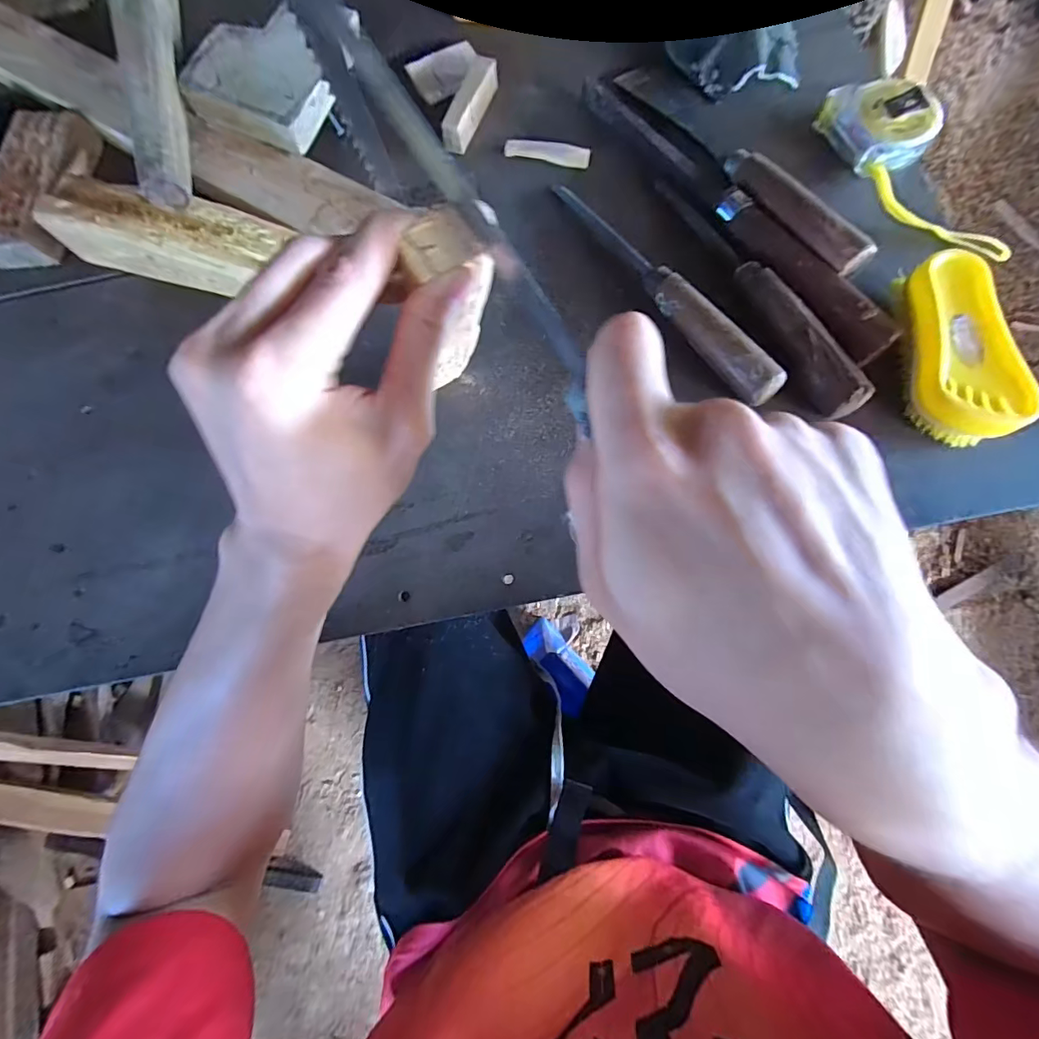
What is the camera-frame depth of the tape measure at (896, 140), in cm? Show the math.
Opposite edges: (853, 85), (1004, 262)
Real span across the line of sight ≈ 17.4 cm
Span in pixels = sqrt((1004 - 853)^2 + (262 - 85)^2) = 233 px
Focal length ≈ 480 px
Distance from the camera = focal length * real span / span in pixels = 480 * 17.4 / 233 = 35.8 cm
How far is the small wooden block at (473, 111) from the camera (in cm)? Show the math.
Opposite edges: (493, 58), (448, 149)
Real span across the line of sight ≈ 8.3 cm
Span in pixels = sqrt((493 - 448)^2 + (149 - 58)^2) = 102 px
Distance from the camera = focal length * real span / span in pixels = 480 * 8.3 / 102 = 39.1 cm
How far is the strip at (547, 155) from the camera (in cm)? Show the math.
Opposite edges: (504, 143), (590, 159)
Real span across the line of sight ≈ 7.2 cm
Span in pixels = sqrt((590 - 504)^2 + (159 - 143)^2) = 87 px
Distance from the camera = focal length * real span / span in pixels = 480 * 7.2 / 87 = 39.7 cm
